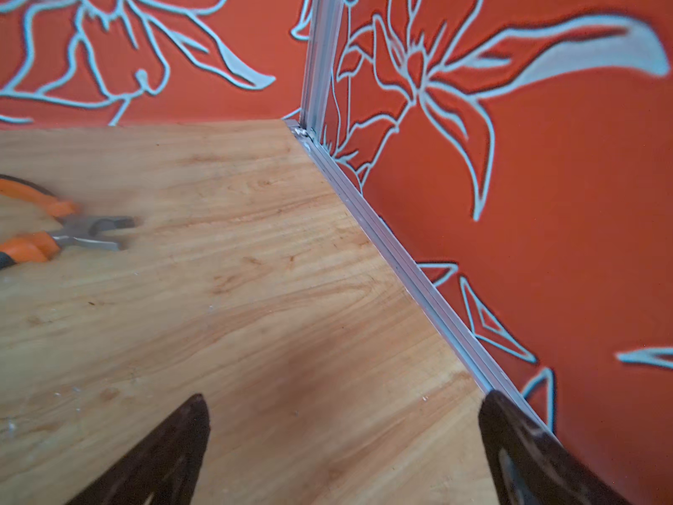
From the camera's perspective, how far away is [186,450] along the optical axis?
87mm

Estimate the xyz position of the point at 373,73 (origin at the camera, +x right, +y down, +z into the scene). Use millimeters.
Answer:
(52, -236, 393)

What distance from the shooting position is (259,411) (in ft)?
0.690

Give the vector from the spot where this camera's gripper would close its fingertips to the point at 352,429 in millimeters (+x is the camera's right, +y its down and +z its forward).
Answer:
(8, 75, 119)

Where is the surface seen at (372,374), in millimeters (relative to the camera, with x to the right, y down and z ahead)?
(31, 98, 244)

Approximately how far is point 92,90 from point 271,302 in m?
0.369

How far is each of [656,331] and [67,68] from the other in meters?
0.641

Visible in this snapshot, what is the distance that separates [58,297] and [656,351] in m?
0.460

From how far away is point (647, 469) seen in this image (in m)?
0.226

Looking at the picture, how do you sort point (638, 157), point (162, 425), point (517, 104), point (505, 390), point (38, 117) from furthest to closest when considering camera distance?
point (38, 117), point (505, 390), point (517, 104), point (638, 157), point (162, 425)

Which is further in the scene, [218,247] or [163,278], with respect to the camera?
[218,247]

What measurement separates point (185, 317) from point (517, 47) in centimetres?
35.4

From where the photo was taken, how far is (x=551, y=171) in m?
0.233

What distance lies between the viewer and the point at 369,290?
0.989 ft

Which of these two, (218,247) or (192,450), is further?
(218,247)

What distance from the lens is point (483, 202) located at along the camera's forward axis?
294 millimetres

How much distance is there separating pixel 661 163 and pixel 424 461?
0.251 m

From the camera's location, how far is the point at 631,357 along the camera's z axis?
0.216 meters

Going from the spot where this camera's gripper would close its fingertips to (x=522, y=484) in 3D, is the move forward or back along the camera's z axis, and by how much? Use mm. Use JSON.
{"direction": "back", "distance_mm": 19}

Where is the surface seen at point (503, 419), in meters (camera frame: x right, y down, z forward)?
(0.050, 0.046, 0.083)

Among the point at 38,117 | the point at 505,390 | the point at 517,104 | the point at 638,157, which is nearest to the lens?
the point at 638,157

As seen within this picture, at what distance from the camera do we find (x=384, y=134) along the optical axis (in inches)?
15.78

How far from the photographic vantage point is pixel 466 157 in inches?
11.78

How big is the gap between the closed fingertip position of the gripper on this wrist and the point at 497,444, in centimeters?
4.7

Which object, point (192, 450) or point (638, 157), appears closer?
point (192, 450)

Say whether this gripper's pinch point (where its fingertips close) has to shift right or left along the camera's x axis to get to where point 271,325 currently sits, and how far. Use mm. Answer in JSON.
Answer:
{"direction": "left", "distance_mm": 62}

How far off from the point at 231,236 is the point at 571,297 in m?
0.331
